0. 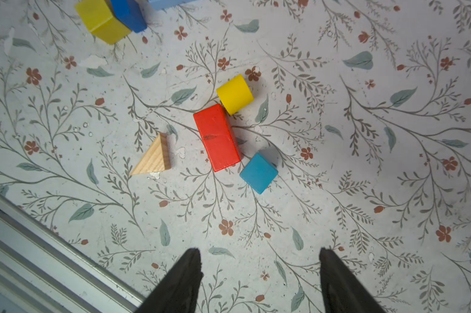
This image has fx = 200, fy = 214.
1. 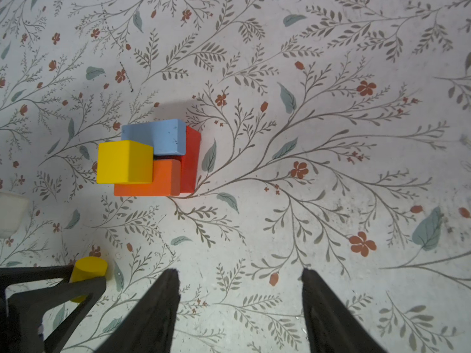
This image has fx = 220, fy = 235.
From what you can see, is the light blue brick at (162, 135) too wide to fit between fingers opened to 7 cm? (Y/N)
N
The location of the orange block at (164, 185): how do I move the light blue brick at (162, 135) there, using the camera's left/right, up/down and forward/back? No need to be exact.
Right by 0 cm, down by 4 cm, back by 1 cm
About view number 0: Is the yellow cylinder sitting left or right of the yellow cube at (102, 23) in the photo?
Right
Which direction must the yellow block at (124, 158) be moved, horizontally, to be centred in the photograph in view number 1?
Right
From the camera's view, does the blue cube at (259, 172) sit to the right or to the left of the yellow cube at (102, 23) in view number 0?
Right
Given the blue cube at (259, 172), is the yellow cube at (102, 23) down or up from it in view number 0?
Up
